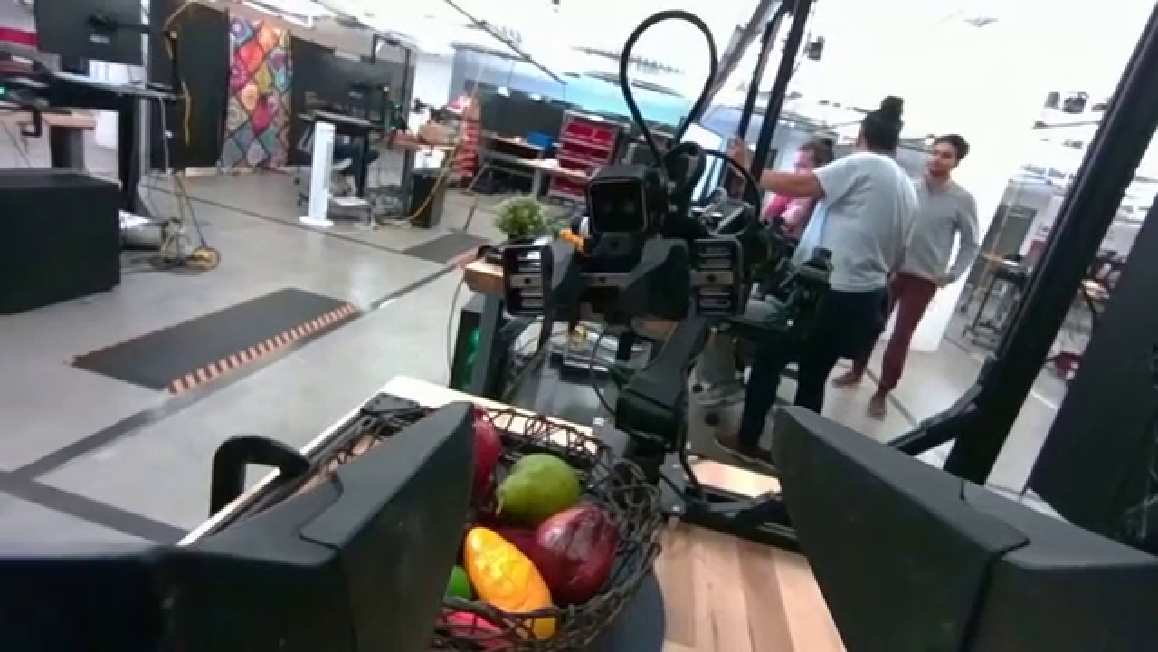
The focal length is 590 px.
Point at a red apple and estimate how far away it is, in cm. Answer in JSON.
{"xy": [576, 535], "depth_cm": 52.6}
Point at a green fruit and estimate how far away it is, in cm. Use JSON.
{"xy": [540, 489], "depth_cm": 57.5}
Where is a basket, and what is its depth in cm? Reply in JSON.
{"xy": [617, 488], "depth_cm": 61.7}
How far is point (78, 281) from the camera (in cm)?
284.2
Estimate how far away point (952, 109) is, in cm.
471.6
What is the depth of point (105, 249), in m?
2.937
